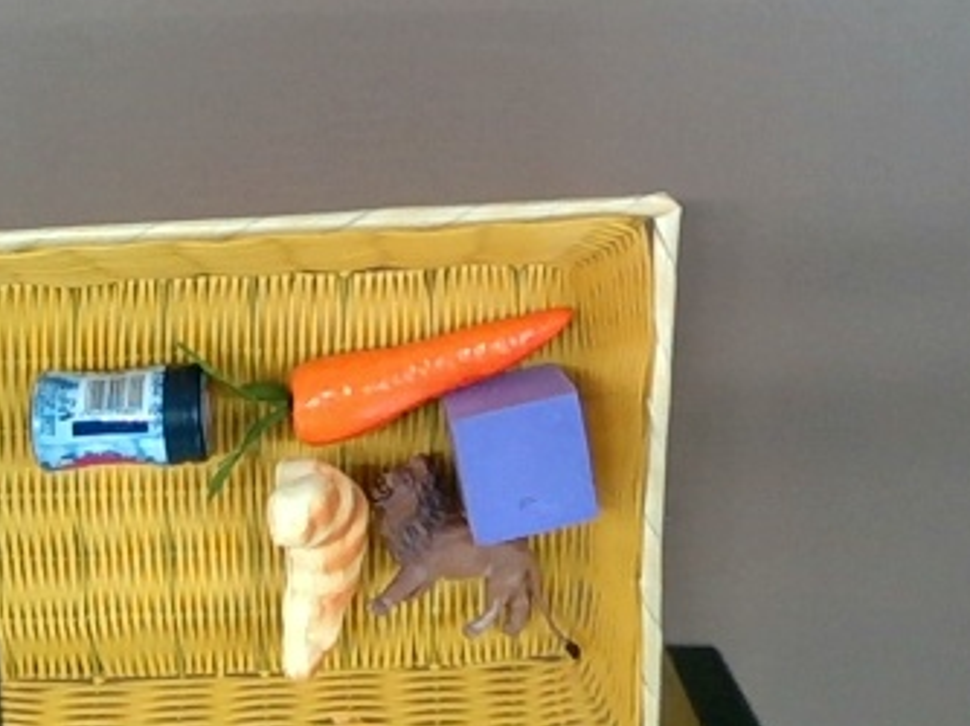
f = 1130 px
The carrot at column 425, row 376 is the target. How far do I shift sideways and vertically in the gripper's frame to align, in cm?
right: 1.8; down: 3.8
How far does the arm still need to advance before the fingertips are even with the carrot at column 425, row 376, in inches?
14.4
